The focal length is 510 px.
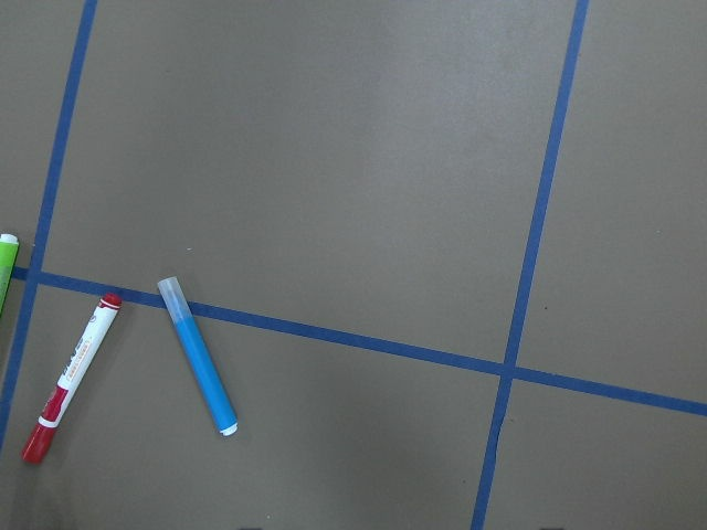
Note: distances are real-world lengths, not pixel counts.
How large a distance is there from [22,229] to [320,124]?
25.9 cm

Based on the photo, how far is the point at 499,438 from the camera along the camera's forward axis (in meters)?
0.419

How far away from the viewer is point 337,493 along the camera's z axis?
0.415m

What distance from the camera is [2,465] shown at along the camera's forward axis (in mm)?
409

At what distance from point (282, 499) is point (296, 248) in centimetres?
20.4

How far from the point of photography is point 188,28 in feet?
1.387

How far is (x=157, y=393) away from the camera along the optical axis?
16.29 inches

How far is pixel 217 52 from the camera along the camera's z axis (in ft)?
1.386

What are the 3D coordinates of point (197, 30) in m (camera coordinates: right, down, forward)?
(-0.130, -0.194, 0.423)

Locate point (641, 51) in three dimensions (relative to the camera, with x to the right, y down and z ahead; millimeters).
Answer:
(244, -180, 431)

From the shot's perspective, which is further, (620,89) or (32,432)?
(620,89)

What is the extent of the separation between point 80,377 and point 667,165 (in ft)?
1.682

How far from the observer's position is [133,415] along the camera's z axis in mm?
413

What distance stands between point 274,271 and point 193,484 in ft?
0.605

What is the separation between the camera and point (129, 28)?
42.2 centimetres

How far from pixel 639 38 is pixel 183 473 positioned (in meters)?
0.525

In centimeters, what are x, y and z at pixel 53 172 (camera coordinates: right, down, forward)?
(-24.6, -7.4, 41.7)

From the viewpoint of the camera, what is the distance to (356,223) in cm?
42.1

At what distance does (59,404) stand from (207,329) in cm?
12.7
